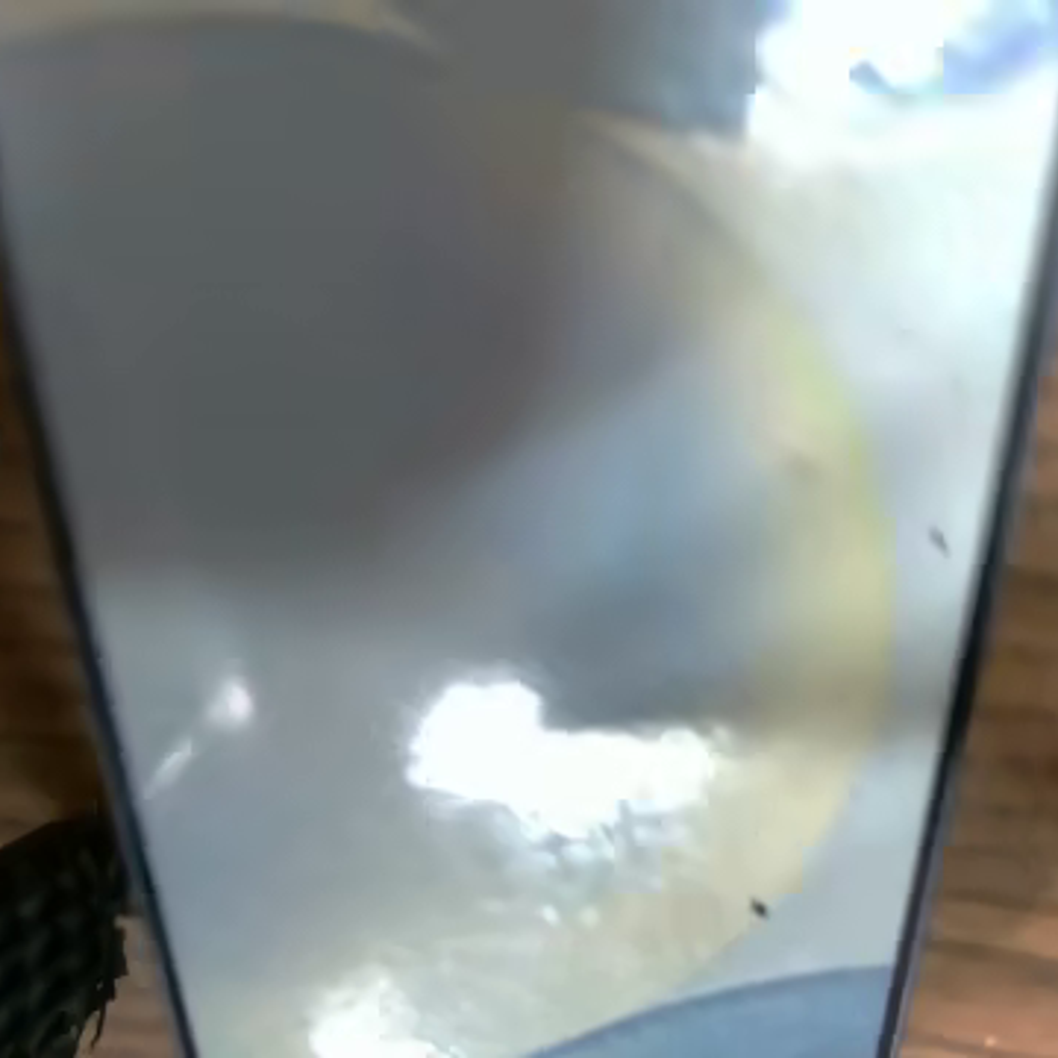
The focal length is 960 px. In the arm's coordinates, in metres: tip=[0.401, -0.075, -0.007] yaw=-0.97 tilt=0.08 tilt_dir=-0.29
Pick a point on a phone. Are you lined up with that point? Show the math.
Phone: pixel (539, 295)
Where the gripper would land: (559, 853)
Offset right in the image ≈ -0.002 m
Offset up in the image ≈ 0.057 m
Image right, in the arm's axes = (cos(yaw), sin(yaw)) = (cos(-0.97), sin(-0.97)) = (0.565, -0.825)
Image up, in the arm's axes = (-sin(yaw), cos(yaw)) = (0.825, 0.565)
Move = offset right × image right + offset up × image up = -0.002 × (0.565, -0.825) + 0.057 × (0.825, 0.565) = (0.046, 0.034) m
New position = tip + move = (0.401, -0.075) + (0.046, 0.034) = (0.447, -0.041) m
Distance to move = √(0.046² + 0.034²) = 0.057 m
Lined up (within 0.02 m)? 0.057 ≥ 0.02, so no
